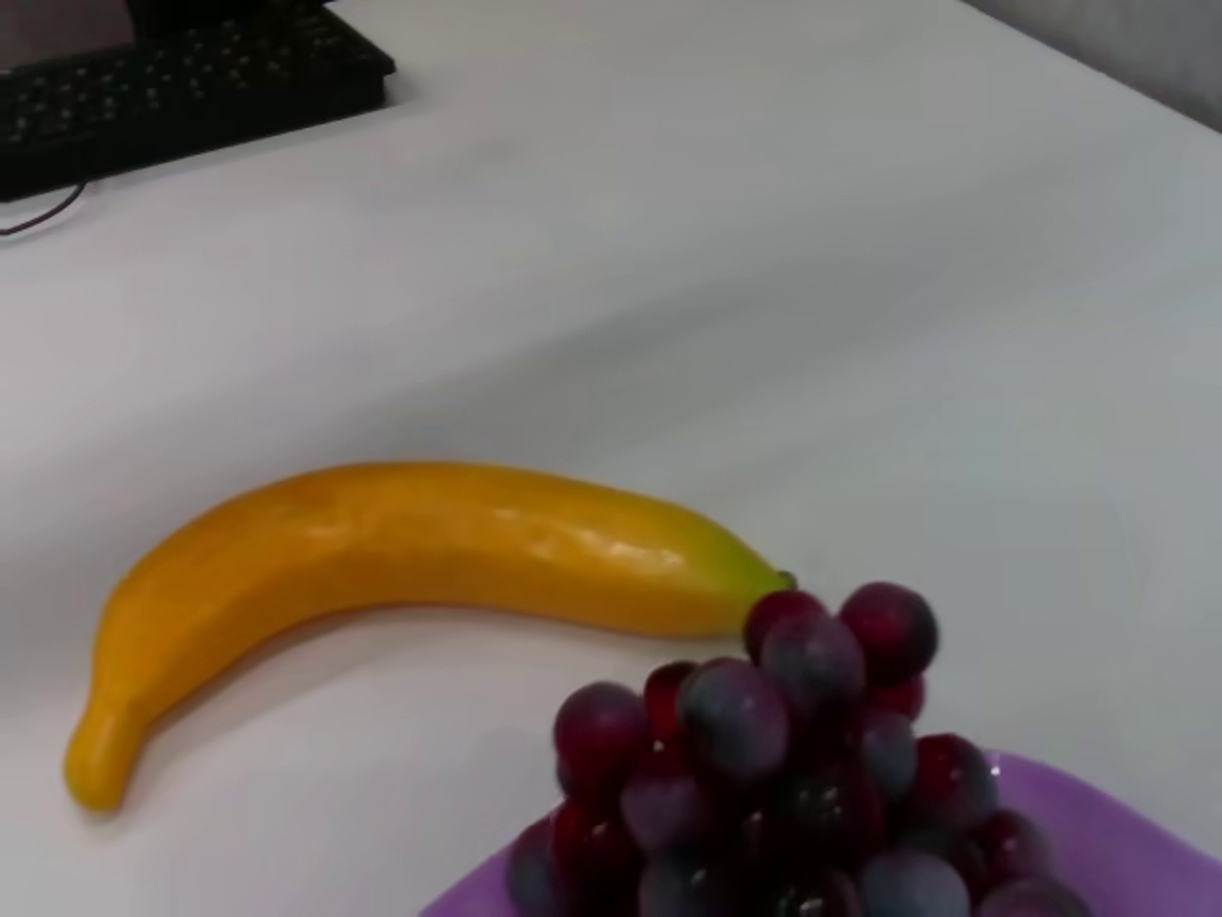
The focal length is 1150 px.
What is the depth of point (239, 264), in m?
0.454
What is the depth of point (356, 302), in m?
0.437
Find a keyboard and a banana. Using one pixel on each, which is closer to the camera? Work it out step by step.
Keyboard: pixel (182, 86), depth ≈ 52.3 cm
Banana: pixel (411, 554), depth ≈ 31.3 cm
Comparison: 31.3 < 52.3
Closer: banana
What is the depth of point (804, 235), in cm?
46.9
